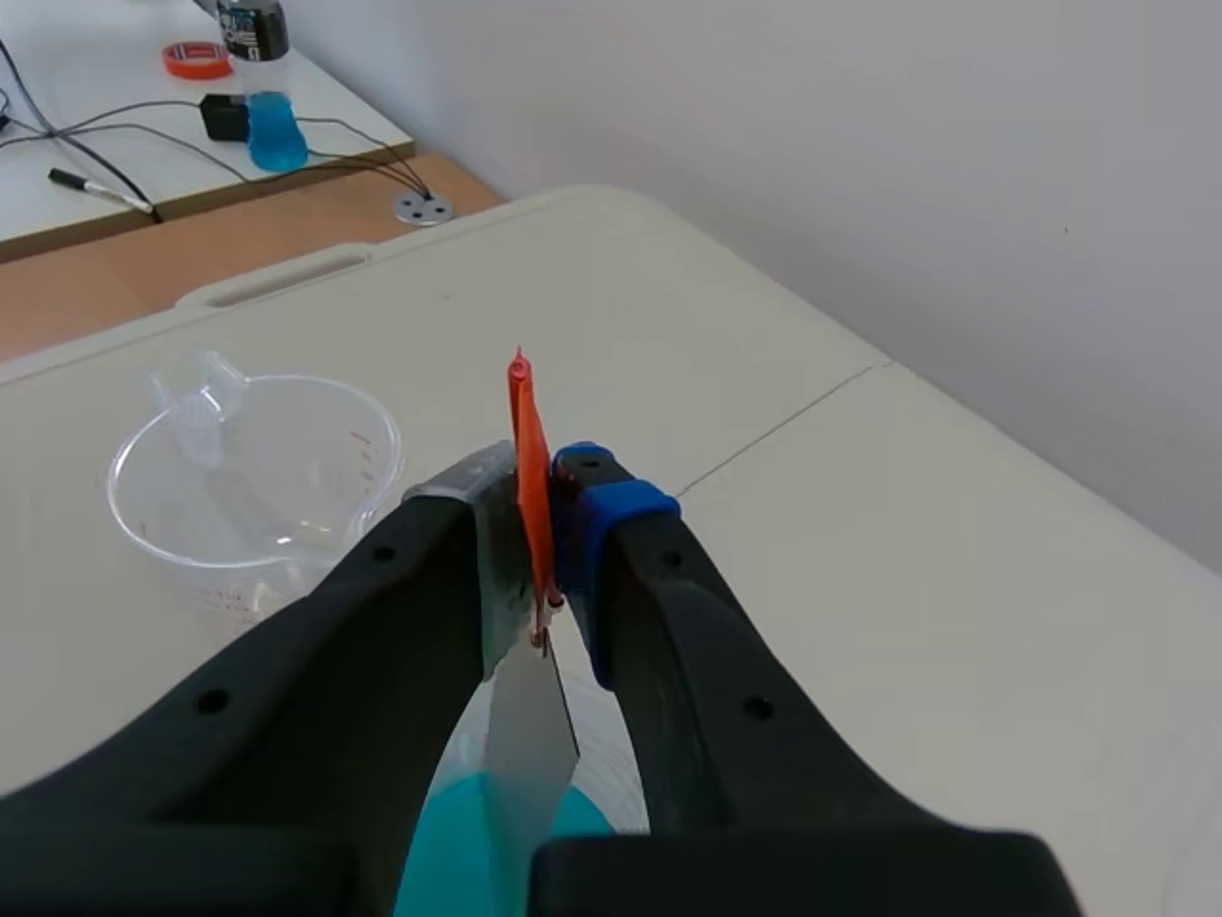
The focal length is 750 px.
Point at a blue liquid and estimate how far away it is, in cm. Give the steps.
Position in the image: (277, 144)
Edges: (275, 92), (278, 170)
Size in the image = √((278 - 275)² + (170 - 92)²) = 78 px
True size ≈ 9.0 cm
Depth = focal length · true size / size in the image = 750 · 9.0 / 78 = 86.5 cm
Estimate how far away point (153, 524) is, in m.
0.257
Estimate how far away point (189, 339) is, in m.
0.410
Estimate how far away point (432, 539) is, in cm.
9.2
